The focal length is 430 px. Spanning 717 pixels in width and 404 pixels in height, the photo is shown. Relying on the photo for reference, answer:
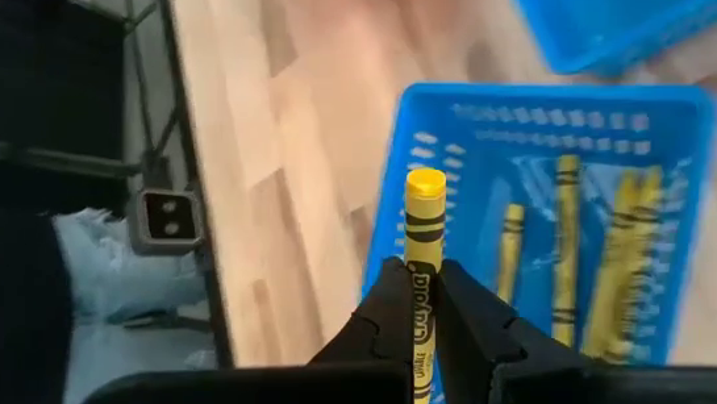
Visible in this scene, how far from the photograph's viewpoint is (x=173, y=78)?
16.39 inches

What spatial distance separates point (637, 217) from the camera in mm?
168

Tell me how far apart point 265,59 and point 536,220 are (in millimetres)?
244

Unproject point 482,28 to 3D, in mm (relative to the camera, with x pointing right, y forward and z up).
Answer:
(68, 228, 95)

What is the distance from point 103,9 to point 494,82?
2635mm

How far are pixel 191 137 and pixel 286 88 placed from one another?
0.12m

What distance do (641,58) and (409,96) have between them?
0.10m

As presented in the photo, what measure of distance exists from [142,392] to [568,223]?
188mm

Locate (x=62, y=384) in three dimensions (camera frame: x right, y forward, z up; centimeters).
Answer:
(-40.1, 60.3, -24.9)

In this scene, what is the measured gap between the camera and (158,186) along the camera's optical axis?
35.5 cm

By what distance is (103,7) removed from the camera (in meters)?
2.29

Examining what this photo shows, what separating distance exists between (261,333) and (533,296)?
19.7 cm

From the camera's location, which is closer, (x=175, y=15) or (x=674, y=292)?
(x=674, y=292)

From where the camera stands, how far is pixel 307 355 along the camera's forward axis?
0.28m

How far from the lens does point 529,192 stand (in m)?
0.20

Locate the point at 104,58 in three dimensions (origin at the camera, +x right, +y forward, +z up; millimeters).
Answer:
(-1247, 2189, 707)

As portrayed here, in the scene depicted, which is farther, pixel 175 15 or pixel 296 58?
pixel 175 15

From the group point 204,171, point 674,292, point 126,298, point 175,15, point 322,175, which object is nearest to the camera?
point 674,292

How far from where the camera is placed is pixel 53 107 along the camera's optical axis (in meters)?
1.90

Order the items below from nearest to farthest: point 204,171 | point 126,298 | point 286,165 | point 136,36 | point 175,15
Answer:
point 286,165
point 204,171
point 175,15
point 126,298
point 136,36

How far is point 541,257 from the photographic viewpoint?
0.640 feet

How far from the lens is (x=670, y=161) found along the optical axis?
15.6 cm

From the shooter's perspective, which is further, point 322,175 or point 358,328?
point 322,175
